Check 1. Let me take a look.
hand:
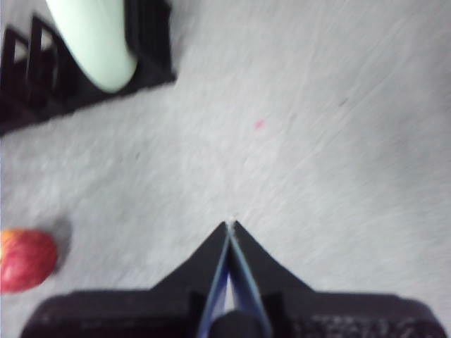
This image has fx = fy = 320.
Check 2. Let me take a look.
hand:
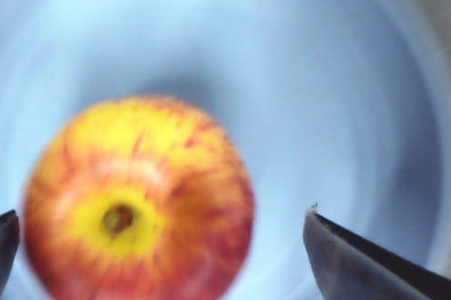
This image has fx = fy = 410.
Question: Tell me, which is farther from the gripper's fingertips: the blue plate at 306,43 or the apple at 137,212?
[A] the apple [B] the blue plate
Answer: [B]

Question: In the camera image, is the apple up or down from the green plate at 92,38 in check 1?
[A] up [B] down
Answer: [B]

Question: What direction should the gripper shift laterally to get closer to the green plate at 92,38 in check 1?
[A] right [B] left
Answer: [B]

